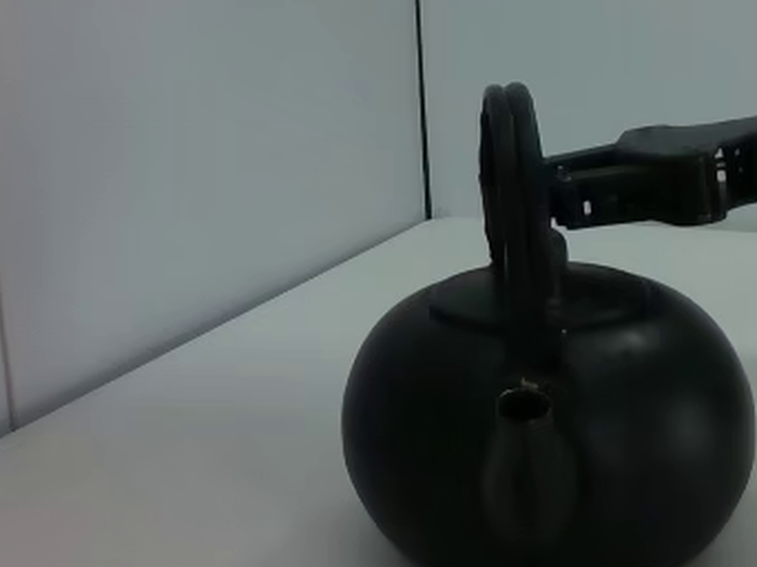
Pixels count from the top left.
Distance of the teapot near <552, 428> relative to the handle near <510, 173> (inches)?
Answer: I get 3.0 in.
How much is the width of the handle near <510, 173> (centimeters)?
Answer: Probably around 1.9 cm.
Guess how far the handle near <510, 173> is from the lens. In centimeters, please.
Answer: 41.0 cm.
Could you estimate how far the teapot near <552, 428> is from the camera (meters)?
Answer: 0.398 m, roughly.
